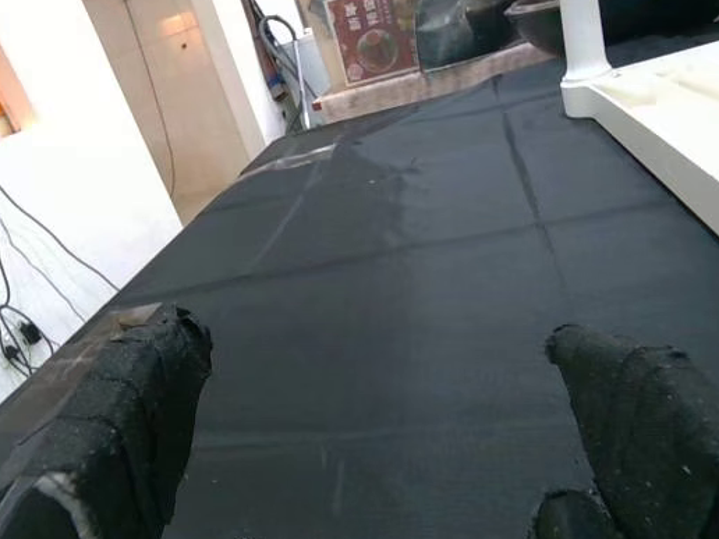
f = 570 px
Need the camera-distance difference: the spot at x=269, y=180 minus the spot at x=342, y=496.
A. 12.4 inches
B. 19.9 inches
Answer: B
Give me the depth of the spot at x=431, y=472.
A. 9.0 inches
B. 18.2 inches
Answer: A
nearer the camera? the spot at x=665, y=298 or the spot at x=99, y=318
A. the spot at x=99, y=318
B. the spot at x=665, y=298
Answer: B
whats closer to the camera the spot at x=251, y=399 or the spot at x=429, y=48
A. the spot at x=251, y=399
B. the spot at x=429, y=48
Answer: A
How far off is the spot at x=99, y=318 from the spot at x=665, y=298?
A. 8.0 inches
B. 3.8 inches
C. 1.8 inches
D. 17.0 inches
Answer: D
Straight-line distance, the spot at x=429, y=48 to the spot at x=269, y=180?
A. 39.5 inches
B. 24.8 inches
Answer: B
